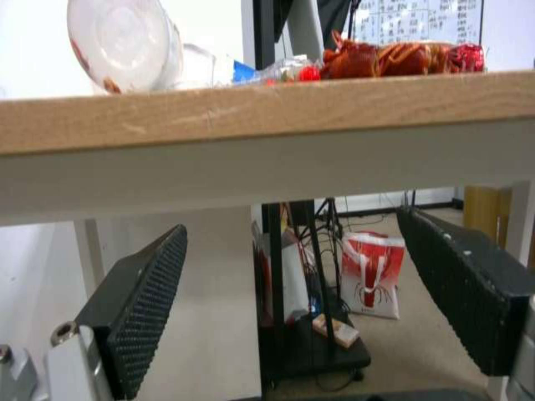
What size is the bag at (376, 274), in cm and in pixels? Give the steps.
Physical size ~ 26.7 cm
Opposite edges: (342, 272), (398, 276)
Apparent size = sqrt((398 - 342)**2 + (276 - 272)**2) = 56 px
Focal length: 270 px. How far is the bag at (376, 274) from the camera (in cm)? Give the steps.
Depth = focal length * physical size / apparent size = 270 * 26.7 / 56 = 128.7 cm
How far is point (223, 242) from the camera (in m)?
0.84
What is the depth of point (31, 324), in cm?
82.4
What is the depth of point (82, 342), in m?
0.07
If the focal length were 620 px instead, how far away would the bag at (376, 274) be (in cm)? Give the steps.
Depth = focal length * physical size / apparent size = 620 * 26.7 / 56 = 295.6 cm
